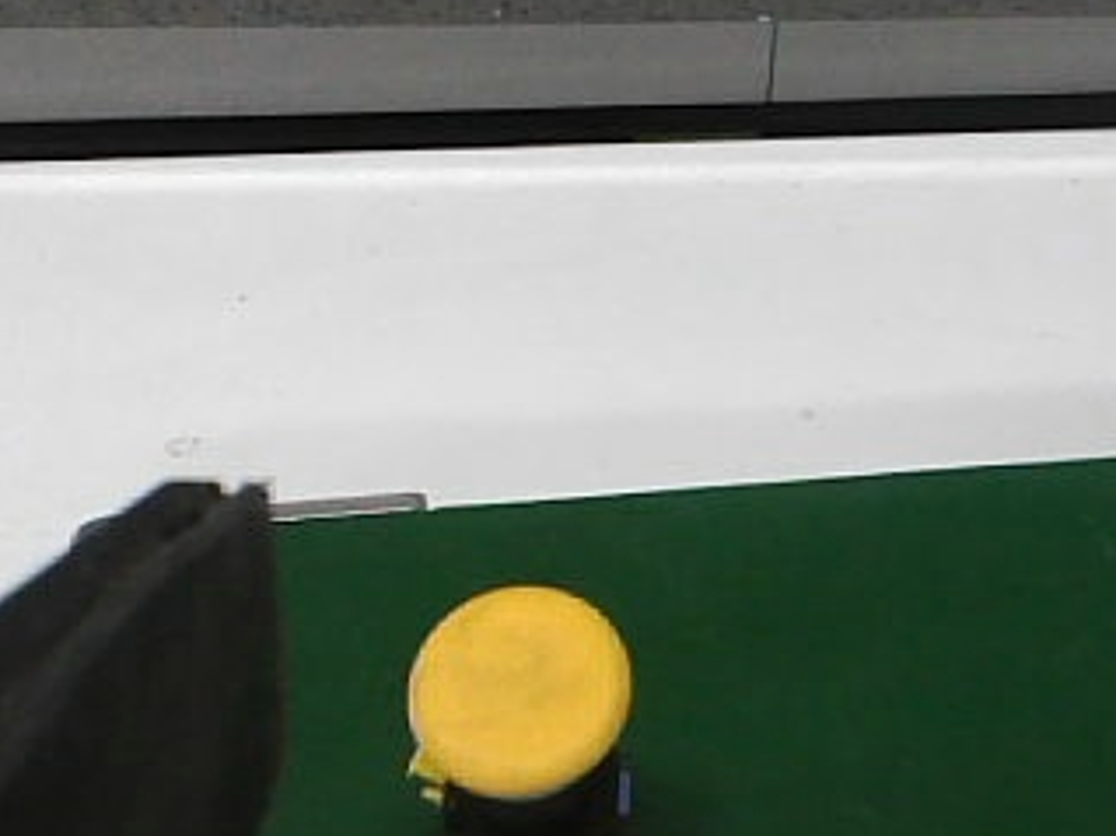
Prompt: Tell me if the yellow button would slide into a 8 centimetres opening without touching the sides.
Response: yes

